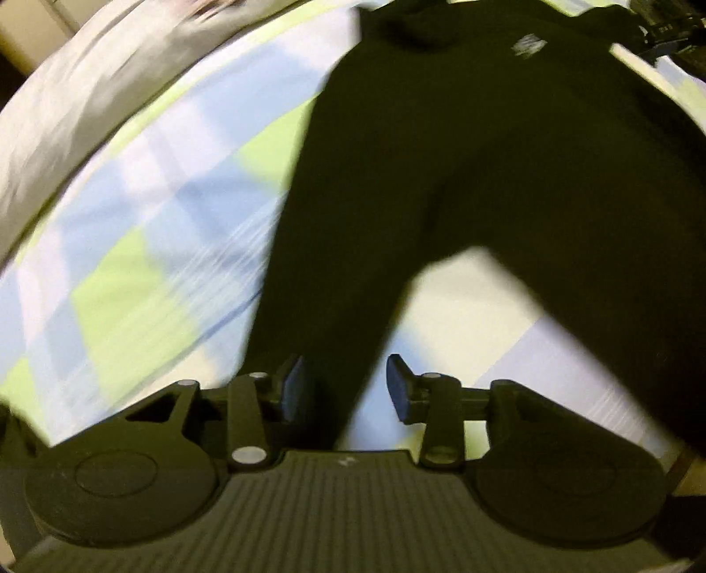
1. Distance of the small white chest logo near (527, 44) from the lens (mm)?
306 mm or so.
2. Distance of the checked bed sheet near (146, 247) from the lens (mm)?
302 mm or so.
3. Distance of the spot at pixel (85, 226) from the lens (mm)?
327 mm or so.
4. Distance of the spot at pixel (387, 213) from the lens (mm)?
259 mm or so.
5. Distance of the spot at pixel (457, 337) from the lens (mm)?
239 mm or so.
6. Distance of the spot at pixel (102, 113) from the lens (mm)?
326 mm or so.
